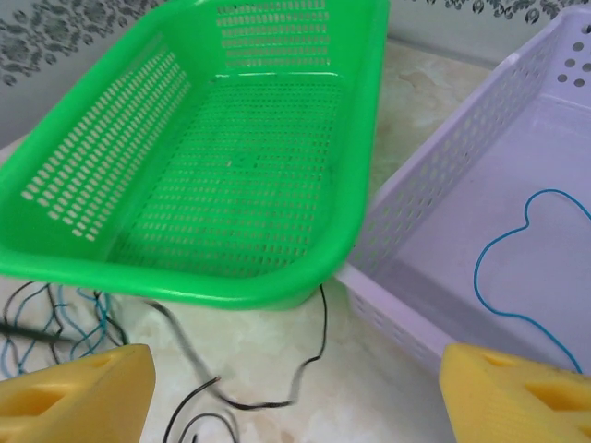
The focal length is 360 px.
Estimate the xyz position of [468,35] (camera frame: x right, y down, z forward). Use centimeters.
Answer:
(21.4, -23.5, 44.4)

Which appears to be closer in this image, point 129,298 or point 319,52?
point 129,298

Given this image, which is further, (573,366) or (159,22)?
(159,22)

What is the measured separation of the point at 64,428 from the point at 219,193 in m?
0.297

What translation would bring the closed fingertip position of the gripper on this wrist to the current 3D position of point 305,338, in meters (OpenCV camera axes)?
(0.006, 0.044, 0.163)

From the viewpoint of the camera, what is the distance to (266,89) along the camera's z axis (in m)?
0.443

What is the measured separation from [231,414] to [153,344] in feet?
0.266

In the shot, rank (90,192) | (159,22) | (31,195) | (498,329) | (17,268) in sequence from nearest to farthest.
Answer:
(17,268)
(498,329)
(31,195)
(90,192)
(159,22)

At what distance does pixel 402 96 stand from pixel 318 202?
178 millimetres

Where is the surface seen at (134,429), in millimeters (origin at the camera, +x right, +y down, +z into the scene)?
(-38, 48, 85)

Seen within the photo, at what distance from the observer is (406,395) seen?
225mm

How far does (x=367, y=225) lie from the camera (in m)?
0.222

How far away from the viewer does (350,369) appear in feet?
0.785

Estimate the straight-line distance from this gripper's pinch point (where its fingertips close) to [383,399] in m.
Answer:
0.161

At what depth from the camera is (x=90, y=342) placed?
0.278 metres

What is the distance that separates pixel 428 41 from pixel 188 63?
0.314 m

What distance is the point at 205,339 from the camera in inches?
10.49

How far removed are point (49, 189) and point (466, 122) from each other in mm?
325

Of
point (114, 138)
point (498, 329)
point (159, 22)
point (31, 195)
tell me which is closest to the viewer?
point (498, 329)

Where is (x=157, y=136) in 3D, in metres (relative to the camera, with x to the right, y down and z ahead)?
(-0.150, -0.097, 0.394)

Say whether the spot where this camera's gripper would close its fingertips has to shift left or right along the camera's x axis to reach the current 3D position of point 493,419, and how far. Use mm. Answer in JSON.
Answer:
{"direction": "right", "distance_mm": 38}

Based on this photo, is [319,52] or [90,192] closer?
[90,192]

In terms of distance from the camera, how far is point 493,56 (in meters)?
0.439

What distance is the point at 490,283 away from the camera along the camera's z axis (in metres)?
0.257

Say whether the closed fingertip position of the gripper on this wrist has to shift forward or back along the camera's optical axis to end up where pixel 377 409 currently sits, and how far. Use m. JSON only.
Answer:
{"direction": "forward", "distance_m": 0.130}

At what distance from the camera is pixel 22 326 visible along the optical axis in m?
0.294

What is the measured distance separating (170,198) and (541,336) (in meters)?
0.321
